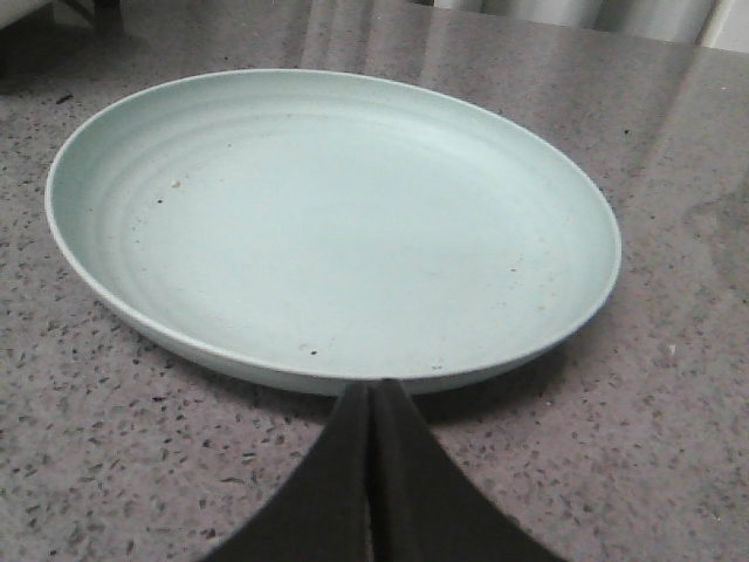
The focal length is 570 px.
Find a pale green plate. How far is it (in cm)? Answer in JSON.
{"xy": [329, 211], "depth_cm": 23.8}
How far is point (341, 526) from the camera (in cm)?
6.7
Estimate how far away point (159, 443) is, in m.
0.147
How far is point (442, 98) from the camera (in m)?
0.291
